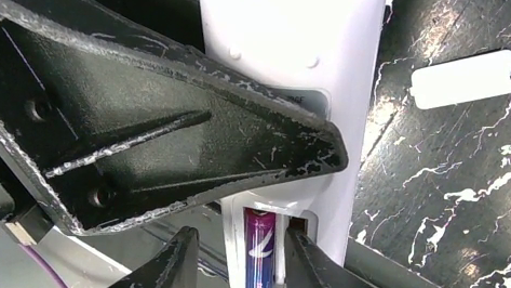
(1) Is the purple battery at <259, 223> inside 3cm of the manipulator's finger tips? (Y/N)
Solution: Y
